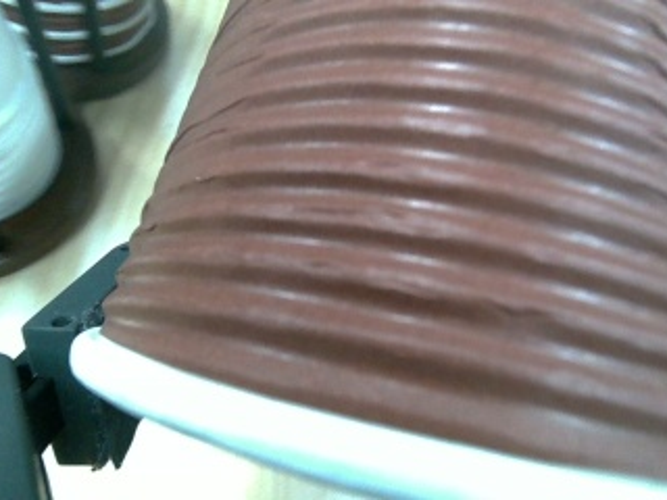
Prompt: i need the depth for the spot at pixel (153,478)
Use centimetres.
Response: Approx. 16.4 cm.

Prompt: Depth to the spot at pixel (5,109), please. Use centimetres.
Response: Approx. 14.8 cm.

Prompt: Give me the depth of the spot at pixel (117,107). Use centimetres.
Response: Approx. 22.8 cm.

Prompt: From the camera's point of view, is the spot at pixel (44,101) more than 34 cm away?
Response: No.

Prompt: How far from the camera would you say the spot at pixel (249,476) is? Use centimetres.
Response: Approx. 17.4 cm.

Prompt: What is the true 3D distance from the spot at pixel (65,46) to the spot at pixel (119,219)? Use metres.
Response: Approx. 0.084 m.

